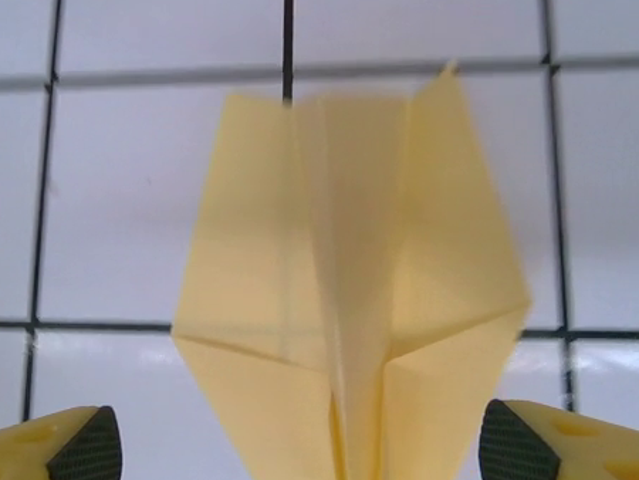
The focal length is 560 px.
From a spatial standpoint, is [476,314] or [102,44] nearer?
[476,314]

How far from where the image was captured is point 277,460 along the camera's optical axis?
0.20 meters

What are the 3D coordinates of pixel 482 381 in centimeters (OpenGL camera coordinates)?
(5.7, -5.0, -20.2)

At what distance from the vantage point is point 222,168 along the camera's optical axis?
0.713ft

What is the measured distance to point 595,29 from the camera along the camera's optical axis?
215 millimetres

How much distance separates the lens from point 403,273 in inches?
8.20

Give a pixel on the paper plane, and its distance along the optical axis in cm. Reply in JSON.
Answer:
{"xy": [347, 306], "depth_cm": 20.8}

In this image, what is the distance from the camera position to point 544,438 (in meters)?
0.08

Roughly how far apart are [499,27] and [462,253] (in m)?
0.09

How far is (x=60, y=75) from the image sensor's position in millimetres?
227

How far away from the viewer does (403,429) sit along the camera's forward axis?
7.93 inches

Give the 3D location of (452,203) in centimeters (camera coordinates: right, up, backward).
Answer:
(4.9, 1.3, -21.0)

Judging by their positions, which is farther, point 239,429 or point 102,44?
point 102,44

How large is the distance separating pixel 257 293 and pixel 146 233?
0.05 metres

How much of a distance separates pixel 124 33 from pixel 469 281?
170mm

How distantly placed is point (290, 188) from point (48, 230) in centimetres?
9.9

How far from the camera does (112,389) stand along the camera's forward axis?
0.689 feet
